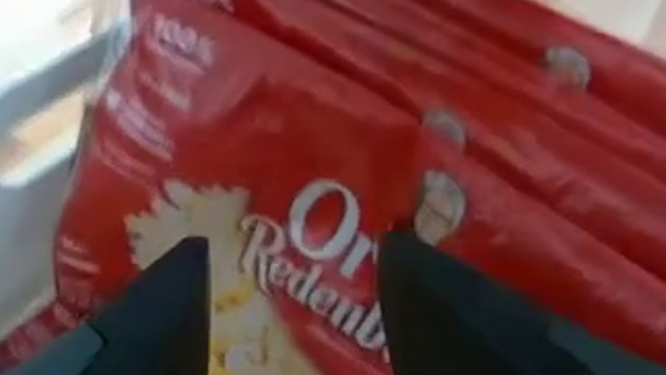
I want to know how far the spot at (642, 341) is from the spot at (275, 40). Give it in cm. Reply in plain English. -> The distance from the spot at (642, 341) to the spot at (275, 40) is 9.2 cm.
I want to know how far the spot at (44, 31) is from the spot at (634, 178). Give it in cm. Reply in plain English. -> The distance from the spot at (44, 31) to the spot at (634, 178) is 30.5 cm.
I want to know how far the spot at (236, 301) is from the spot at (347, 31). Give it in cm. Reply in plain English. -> The distance from the spot at (236, 301) to the spot at (347, 31) is 6.7 cm.
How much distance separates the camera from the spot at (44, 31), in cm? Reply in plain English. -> The depth at the spot at (44, 31) is 33.7 cm.
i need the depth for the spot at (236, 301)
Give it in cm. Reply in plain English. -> The distance from the camera to the spot at (236, 301) is 15.4 cm.
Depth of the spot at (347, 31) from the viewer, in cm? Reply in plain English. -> The camera is separated from the spot at (347, 31) by 15.1 cm.
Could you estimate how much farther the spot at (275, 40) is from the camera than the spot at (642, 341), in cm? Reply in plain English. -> Relative to the spot at (642, 341), the spot at (275, 40) is further back by 3.4 cm.
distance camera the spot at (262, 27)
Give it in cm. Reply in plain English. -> In camera coordinates, the spot at (262, 27) has a depth of 15.4 cm.
